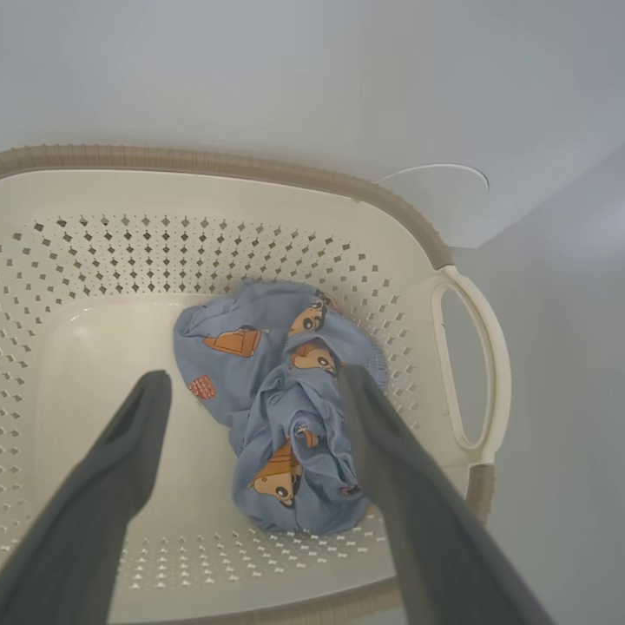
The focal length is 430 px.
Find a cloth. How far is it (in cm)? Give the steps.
Position in the image: (265, 341)
Opposite edges: (247, 282), (349, 528)
Size in pixels = sqrt((349 - 247)^2 + (528 - 282)^2) = 266 px
True size ≈ 16.9 cm
Distance = focal length * true size / size in pixels = 430 * 16.9 / 266 = 27.3 cm
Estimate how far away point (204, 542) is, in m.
0.272
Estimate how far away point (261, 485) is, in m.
0.258
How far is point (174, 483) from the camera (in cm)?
30.4
